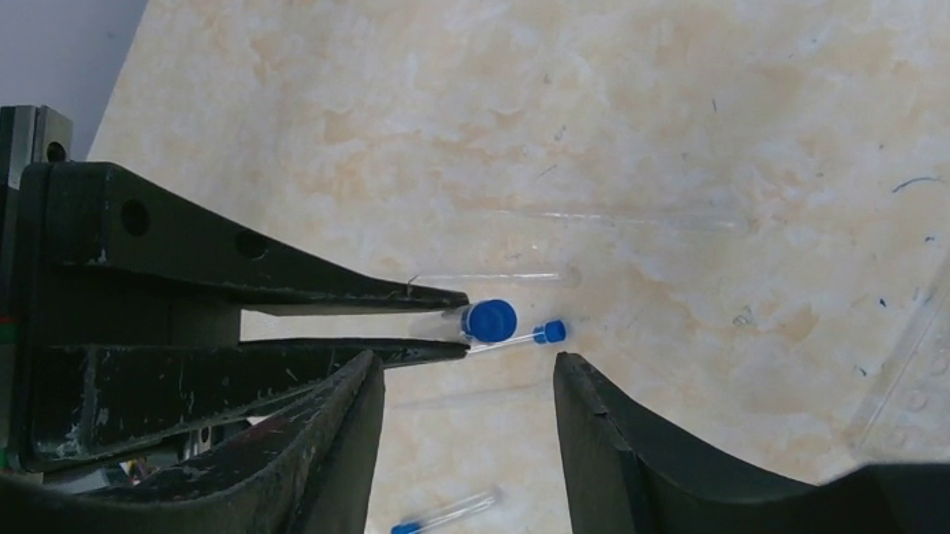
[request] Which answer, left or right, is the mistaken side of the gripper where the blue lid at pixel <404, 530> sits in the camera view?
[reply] right
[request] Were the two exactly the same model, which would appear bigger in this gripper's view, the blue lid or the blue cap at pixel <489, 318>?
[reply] the blue cap
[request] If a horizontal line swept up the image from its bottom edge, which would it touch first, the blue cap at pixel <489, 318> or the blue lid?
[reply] the blue lid
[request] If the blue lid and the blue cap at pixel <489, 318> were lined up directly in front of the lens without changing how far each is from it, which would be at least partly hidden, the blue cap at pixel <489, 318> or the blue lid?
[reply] the blue lid
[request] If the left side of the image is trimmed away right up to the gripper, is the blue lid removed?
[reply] yes
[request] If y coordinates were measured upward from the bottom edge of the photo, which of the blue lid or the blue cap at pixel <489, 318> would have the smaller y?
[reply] the blue lid
